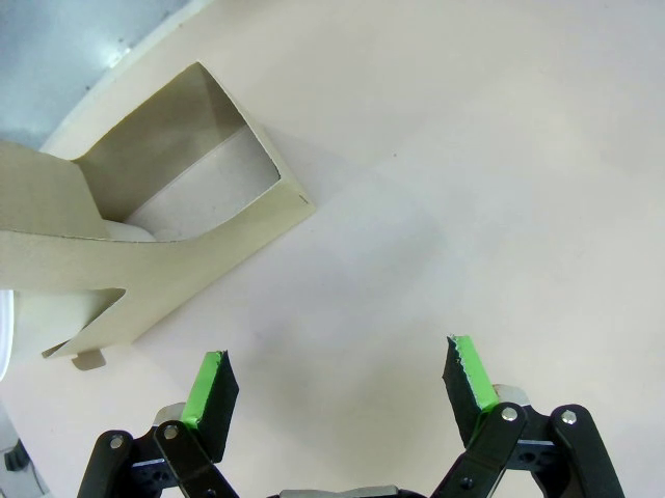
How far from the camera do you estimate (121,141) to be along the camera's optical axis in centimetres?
20.1

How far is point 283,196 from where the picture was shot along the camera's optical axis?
0.644ft

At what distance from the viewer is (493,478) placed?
2.56 inches

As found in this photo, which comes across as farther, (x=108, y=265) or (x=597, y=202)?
(x=597, y=202)

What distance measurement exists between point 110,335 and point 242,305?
9.9 cm

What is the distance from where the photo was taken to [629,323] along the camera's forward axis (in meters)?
0.209

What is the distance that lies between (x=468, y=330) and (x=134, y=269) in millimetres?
199

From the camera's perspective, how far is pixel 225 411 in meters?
0.115

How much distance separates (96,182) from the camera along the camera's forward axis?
8.49 inches

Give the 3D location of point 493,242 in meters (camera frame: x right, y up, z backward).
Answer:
(0.105, 0.008, -0.231)

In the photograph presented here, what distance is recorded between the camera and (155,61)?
28.5 cm

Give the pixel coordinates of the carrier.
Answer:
(147, 239)

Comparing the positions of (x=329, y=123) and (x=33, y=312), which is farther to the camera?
(x=329, y=123)

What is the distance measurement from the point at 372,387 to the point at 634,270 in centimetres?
20.9

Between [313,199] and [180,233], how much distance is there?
104 millimetres

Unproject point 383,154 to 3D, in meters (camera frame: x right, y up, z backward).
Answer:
(0.035, 0.068, -0.247)

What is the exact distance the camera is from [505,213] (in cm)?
23.1
